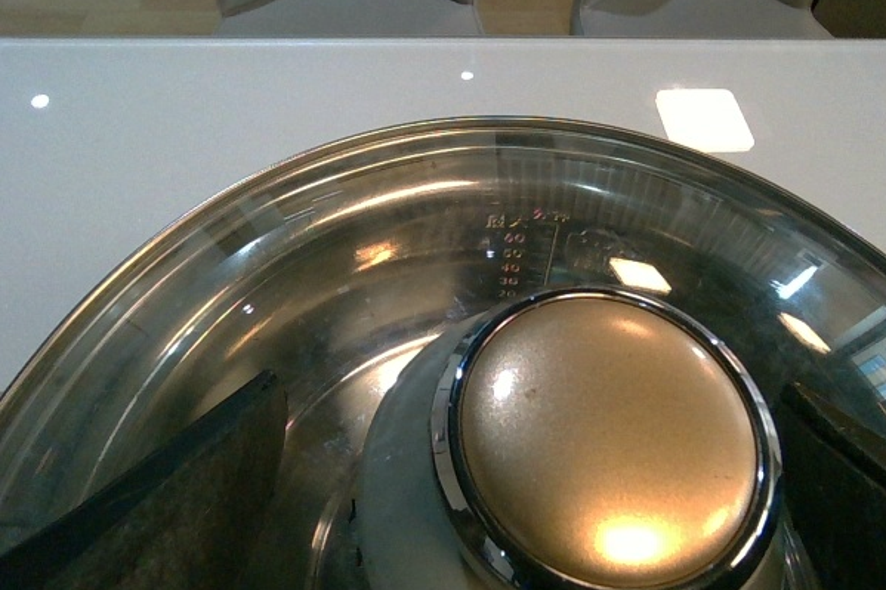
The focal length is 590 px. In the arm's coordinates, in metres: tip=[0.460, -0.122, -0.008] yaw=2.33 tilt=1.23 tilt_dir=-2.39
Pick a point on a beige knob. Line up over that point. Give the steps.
Beige knob: pixel (610, 435)
Where the gripper would land: (523, 398)
Gap right in the image ≈ 0.008 m
Gap up in the image ≈ -0.017 m
Image right, in the arm's axes = (cos(yaw), sin(yaw)) = (cos(2.33), sin(2.33)) = (-0.688, 0.725)
Image up, in the arm's axes = (-sin(yaw), cos(yaw)) = (-0.725, -0.688)
Move = gap right * image right + gap up * image up = 0.008 * (-0.688, 0.725) + (-0.017) * (-0.725, -0.688) = (0.007, 0.017) m
Goal = tip + move = (0.460, -0.122) + (0.007, 0.017) = (0.467, -0.105) m
Length of the move = sqrt(0.007^2 + 0.017^2) = 0.018 m
Lined up to begin with (within 0.02 m)? 0.018 < 0.02, so yes
